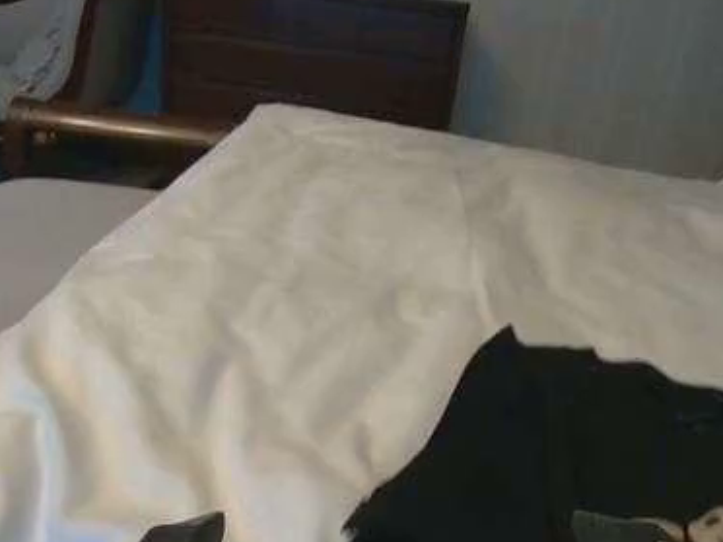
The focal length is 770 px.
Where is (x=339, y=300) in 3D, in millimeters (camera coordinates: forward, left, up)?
(697, 20, -27)

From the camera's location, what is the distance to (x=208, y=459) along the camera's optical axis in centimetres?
45.3

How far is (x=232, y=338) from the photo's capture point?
59.4 cm

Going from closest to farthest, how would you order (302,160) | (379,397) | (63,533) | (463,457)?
(63,533) < (463,457) < (379,397) < (302,160)

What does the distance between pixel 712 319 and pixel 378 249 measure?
35.5 cm

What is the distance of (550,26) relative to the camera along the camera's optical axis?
3382mm

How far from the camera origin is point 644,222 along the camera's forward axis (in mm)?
1114

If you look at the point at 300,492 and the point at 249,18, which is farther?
the point at 249,18

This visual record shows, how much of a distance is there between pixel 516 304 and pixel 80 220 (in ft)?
2.997

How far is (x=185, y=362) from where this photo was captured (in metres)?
0.551

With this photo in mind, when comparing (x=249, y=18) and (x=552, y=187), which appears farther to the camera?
(x=249, y=18)

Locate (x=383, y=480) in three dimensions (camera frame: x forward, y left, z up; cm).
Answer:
(43.6, -1.3, -12.2)

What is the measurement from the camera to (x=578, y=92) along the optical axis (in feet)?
11.374

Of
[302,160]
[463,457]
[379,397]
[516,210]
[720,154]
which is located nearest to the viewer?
[463,457]

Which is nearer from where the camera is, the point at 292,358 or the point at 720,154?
the point at 292,358

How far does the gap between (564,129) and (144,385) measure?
3261 millimetres

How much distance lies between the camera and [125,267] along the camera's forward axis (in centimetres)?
72.3

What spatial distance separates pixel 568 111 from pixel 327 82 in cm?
115.3

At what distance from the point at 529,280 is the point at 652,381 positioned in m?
0.235

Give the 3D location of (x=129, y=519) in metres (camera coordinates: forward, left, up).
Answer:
(0.392, 0.123, -0.131)

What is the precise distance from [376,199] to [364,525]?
698 mm

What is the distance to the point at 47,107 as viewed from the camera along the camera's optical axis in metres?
1.656

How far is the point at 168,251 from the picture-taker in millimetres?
773
